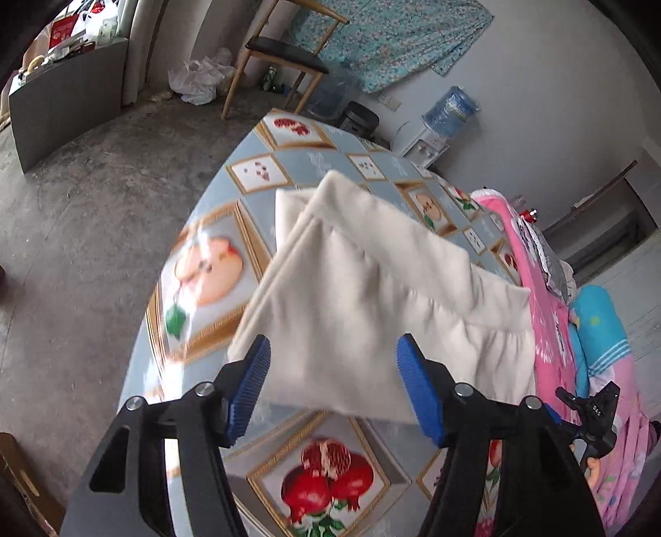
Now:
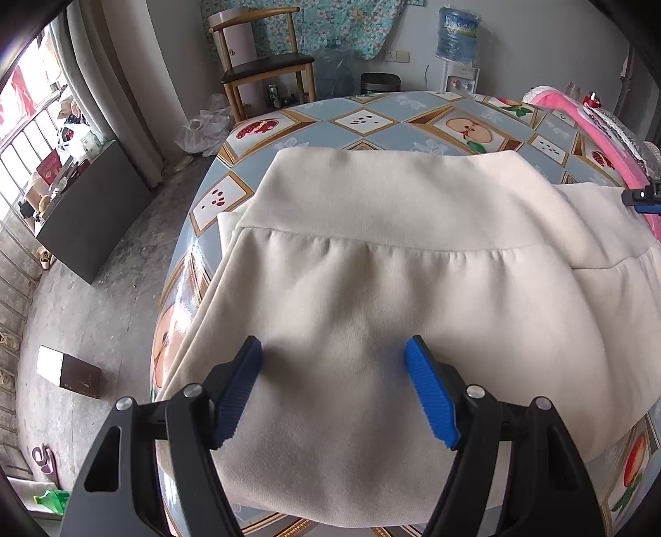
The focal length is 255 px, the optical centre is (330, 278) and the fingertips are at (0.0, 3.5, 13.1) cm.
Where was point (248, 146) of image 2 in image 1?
[285, 139]
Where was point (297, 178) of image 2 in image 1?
[346, 200]
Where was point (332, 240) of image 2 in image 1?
[365, 252]
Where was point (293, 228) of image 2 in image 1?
[345, 233]
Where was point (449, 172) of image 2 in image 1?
[427, 244]
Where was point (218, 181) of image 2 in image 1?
[260, 156]
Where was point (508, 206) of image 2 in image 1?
[449, 278]
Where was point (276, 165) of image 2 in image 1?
[330, 181]
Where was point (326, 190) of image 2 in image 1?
[362, 219]
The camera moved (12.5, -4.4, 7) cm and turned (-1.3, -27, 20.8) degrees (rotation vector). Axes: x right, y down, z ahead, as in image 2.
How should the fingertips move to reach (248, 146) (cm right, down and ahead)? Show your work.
Match in image 1: (285, 139)
Lens distortion: significant, but it mostly cancels in the depth
Corrected for the turn = (285, 139) rotated by (1.3, 27, -20.8) degrees = (357, 137)
Parallax in x = 357 - 248 = 109 px
Pixels from centre = 357 - 330 = 27 px
Depth = (focal length * move right - pixels from centre * move ahead) / parallax = (255 * 12.5 - 27 * 7) / 109 = (3187.5 - 189) / 109 = 2998.5 / 109 = 27.5 cm
Right of the camera ≈ -10.3 cm
Down from the camera ≈ -16.4 cm
Offset = (right, down, depth) - fingertips = (-10.3, -16.4, 27.5) - (0.0, 3.5, 13.1) = (-10.3, -19.9, 14.4) cm
Between the fingers? no
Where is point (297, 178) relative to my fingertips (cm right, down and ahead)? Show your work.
Match in image 1: (346, 200)
Lens distortion: small
Corrected for the turn = (346, 200) rotated by (1.3, 27, -20.8) degrees = (441, 159)
Parallax in x = 441 - 297 = 144 px
Pixels from centre = 441 - 330 = 111 px
Depth = (focal length * move right - pixels from centre * move ahead) / parallax = (255 * 12.5 - 111 * 7) / 144 = (3187.5 - 777) / 144 = 2410.5 / 144 = 16.7 cm
Right of the camera ≈ -2.3 cm
Down from the camera ≈ -6.9 cm
Offset = (right, down, depth) - fingertips = (-2.3, -6.9, 16.7) - (0.0, 3.5, 13.1) = (-2.3, -10.4, 3.6) cm
Between the fingers? no
